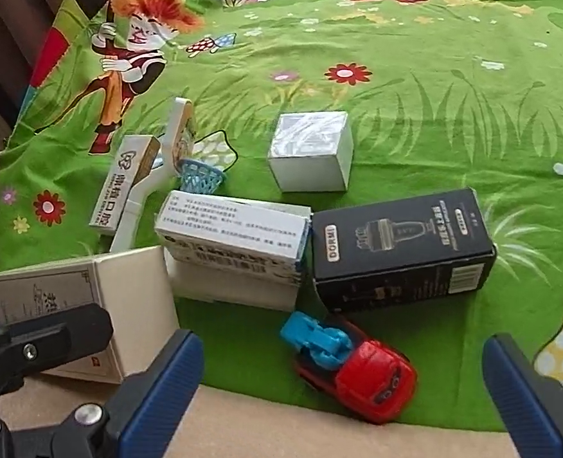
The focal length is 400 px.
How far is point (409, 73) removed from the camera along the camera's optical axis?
0.298 m

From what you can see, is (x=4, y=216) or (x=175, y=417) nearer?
(x=175, y=417)

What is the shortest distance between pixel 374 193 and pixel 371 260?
0.079 metres

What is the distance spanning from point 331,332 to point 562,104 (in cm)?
25.1

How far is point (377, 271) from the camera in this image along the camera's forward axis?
0.548 feet

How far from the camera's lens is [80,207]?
0.310 meters

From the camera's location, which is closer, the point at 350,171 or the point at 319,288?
the point at 319,288

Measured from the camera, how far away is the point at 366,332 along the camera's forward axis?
192 mm

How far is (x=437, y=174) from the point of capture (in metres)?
0.232

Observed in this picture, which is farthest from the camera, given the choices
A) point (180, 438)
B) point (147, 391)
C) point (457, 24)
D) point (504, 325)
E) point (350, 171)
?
point (457, 24)

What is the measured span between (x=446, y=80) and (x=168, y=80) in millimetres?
280

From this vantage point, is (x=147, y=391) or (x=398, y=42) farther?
(x=398, y=42)

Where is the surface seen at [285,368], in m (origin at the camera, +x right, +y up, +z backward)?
(0.000, -0.071, -0.193)

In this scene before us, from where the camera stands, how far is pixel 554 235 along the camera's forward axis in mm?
188

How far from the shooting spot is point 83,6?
1.219 ft

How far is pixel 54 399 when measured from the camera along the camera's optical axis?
15.5 cm

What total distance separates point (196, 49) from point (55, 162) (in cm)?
20.4

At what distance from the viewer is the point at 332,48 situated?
345mm

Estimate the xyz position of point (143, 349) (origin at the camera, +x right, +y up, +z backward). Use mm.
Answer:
(-63, -53, -163)

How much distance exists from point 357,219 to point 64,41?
0.398 m

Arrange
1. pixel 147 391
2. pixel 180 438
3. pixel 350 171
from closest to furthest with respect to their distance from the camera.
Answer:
1. pixel 147 391
2. pixel 180 438
3. pixel 350 171

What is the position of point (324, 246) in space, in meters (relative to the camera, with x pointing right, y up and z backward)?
(0.020, -0.008, -0.181)

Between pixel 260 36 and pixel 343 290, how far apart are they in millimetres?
322
